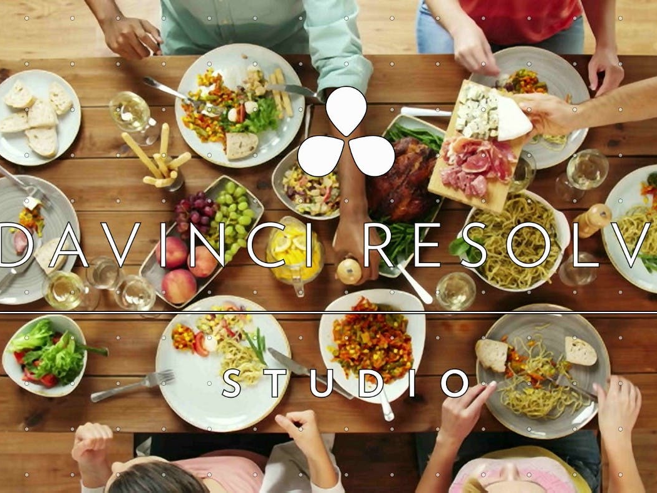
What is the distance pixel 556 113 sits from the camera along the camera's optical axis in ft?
4.02

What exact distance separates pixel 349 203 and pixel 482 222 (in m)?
0.29

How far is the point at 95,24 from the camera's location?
2205 mm

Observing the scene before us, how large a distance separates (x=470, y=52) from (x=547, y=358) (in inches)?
27.3

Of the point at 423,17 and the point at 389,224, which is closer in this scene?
the point at 389,224

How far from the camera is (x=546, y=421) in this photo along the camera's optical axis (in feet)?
4.15

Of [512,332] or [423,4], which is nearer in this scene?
[512,332]

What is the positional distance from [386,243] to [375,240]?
30 millimetres

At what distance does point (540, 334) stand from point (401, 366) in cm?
31

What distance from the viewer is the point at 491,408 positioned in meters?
1.26

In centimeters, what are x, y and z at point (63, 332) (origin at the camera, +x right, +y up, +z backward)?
(-58, -19, -132)

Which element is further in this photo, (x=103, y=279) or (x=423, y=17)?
(x=423, y=17)

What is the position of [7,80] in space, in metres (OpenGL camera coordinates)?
(-0.73, 0.38, -1.39)

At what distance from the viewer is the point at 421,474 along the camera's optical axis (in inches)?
59.8

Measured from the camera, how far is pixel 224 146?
1.35 metres

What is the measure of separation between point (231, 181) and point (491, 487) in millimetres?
839

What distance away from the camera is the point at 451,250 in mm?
1293

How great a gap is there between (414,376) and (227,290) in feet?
1.47

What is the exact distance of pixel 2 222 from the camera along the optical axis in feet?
4.51

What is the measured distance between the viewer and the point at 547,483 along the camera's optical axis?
4.32ft

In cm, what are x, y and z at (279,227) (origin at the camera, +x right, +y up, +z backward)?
(-11, 4, -131)
